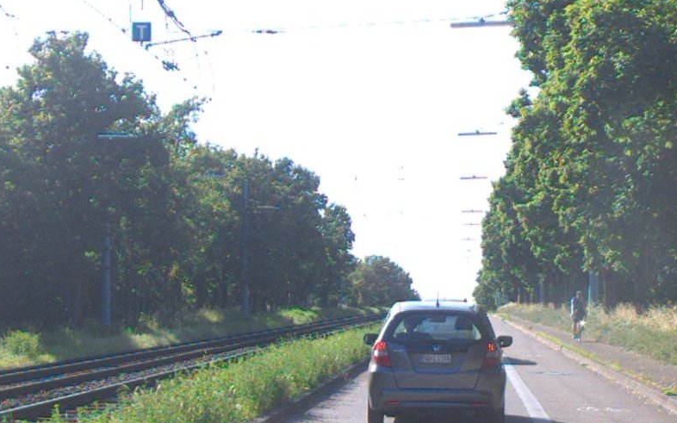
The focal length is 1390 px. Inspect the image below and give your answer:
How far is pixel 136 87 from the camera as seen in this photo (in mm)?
67919

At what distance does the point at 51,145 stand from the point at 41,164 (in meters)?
8.76

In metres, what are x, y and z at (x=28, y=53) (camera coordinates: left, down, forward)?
(14.58, -7.03, 67.34)

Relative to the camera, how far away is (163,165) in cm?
6610

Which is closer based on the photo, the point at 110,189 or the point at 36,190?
the point at 36,190

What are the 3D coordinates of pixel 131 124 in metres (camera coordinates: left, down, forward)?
(9.83, -3.90, 67.41)

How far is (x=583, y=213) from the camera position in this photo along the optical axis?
50.7 m

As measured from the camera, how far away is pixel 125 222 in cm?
7527

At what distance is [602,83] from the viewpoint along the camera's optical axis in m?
24.6

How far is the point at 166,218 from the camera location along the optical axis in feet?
218

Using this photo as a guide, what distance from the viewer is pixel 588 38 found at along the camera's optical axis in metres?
25.2

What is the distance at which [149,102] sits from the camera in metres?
69.0

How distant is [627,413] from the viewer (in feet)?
64.2

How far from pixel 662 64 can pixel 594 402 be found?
6333 mm

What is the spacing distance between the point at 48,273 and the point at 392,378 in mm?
67319

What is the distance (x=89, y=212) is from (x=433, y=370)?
5216 cm

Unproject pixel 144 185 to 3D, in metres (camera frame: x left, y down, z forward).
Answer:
(9.18, -1.15, 66.96)

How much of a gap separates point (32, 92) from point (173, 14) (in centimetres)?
4425

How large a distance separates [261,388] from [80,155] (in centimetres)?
5053
